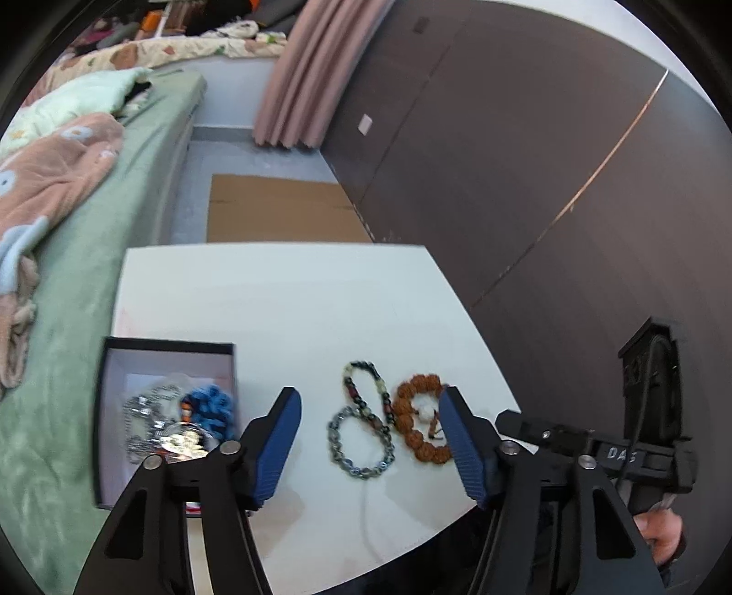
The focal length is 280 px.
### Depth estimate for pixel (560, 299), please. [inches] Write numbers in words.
Twenty-two inches

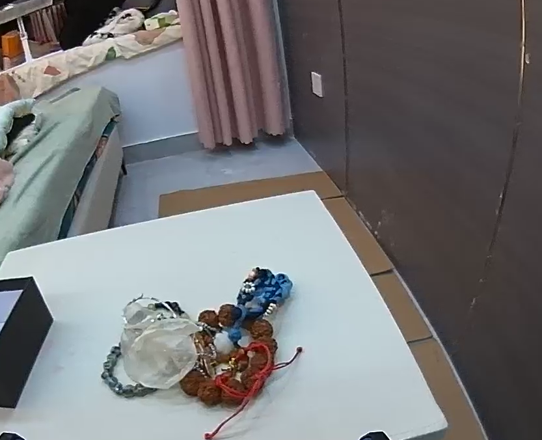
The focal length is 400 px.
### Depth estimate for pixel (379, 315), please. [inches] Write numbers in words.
Thirteen inches

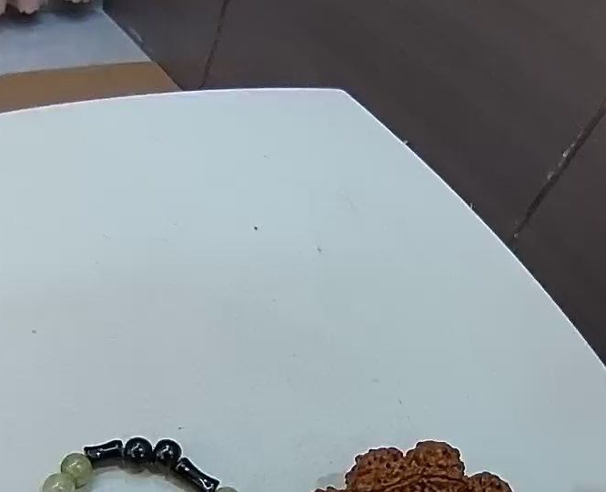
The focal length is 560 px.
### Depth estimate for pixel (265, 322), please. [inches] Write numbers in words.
Seven inches

